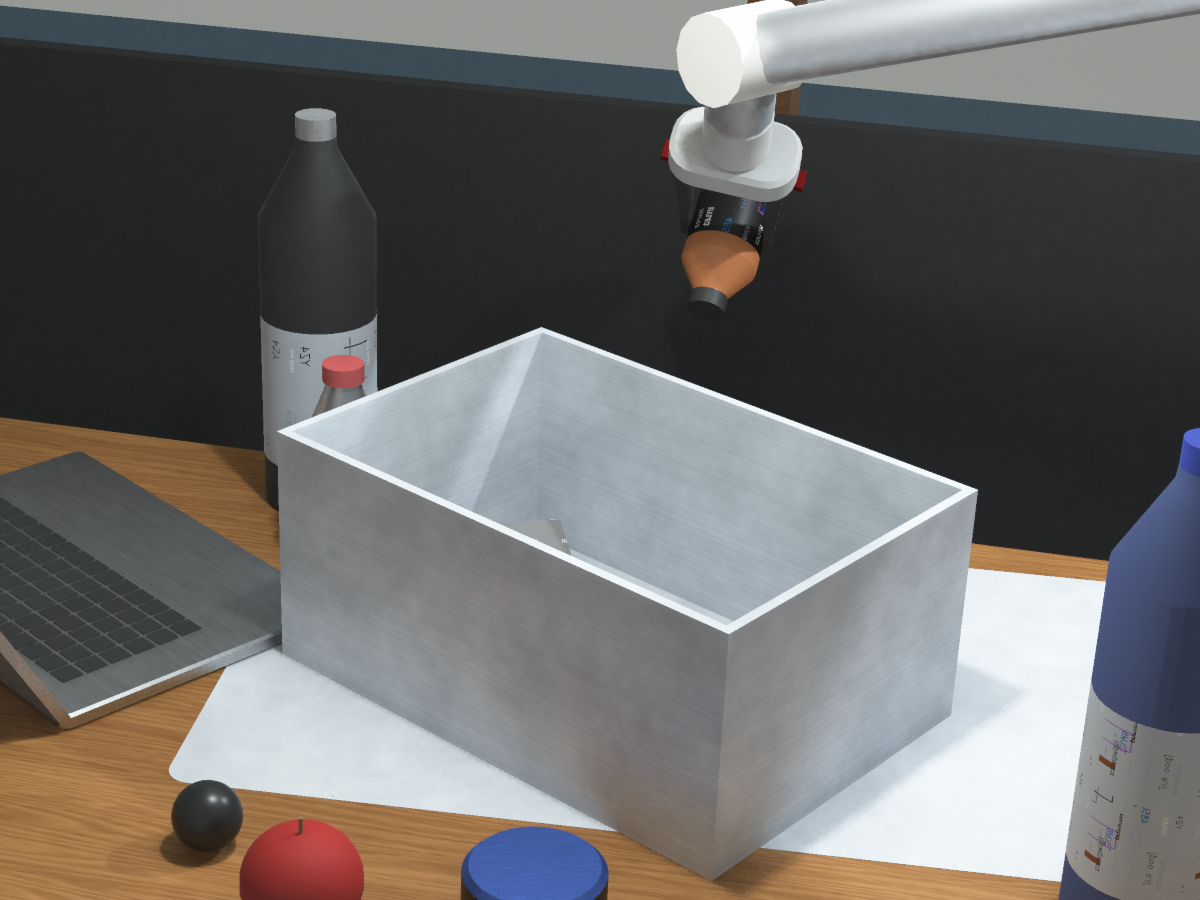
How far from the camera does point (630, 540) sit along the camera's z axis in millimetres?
1703

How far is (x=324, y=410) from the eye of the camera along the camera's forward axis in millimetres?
1646

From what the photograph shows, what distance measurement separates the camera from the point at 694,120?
1729 millimetres

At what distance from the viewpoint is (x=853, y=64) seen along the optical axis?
1.550 metres

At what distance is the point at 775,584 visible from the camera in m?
1.620

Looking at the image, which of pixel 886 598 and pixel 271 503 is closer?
pixel 886 598

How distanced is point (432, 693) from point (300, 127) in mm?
446

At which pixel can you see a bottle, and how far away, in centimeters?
(313, 280), 169.8 centimeters

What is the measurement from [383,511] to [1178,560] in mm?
512

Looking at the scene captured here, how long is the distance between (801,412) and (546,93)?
1.164 ft

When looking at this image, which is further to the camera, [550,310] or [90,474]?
[550,310]

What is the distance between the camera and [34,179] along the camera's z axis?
6.851 ft

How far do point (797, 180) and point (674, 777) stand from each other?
0.550 m

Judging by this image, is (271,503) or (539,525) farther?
(271,503)

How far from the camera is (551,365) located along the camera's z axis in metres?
1.702

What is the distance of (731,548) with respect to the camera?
1637 millimetres

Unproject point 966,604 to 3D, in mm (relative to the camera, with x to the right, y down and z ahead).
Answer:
(270, 114, 1699)

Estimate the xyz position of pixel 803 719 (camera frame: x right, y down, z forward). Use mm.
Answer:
(124, 164, 1404)
